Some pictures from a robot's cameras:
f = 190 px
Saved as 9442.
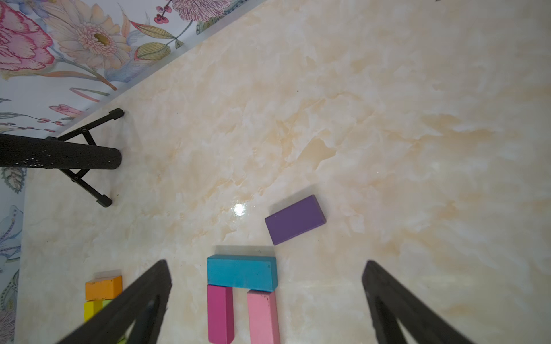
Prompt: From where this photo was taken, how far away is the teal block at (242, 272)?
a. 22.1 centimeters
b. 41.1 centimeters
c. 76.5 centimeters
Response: a.

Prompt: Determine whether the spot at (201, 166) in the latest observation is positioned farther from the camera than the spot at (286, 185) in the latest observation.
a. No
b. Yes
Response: b.

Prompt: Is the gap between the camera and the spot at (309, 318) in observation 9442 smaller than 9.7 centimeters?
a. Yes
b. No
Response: b.

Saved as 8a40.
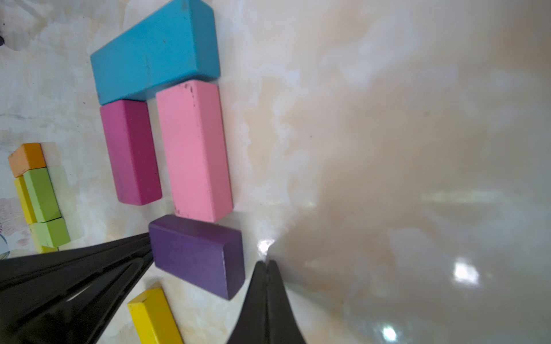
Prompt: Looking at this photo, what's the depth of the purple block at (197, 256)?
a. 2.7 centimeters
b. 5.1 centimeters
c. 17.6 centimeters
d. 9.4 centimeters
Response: d.

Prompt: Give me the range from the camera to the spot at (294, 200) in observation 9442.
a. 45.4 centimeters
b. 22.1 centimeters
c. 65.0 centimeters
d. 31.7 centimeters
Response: b.

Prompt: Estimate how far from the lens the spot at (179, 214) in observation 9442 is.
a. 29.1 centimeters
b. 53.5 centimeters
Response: a.

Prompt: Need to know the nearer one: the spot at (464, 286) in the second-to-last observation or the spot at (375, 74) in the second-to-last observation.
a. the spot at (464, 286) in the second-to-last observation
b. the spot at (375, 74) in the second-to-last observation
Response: a.

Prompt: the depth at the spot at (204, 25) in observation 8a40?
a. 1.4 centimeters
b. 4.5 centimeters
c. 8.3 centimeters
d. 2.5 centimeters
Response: c.

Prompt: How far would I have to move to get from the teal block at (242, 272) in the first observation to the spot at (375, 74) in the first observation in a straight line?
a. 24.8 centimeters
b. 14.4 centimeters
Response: a.

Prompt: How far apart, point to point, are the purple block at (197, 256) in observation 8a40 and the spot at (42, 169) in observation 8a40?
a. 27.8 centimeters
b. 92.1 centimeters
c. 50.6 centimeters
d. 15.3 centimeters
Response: a.

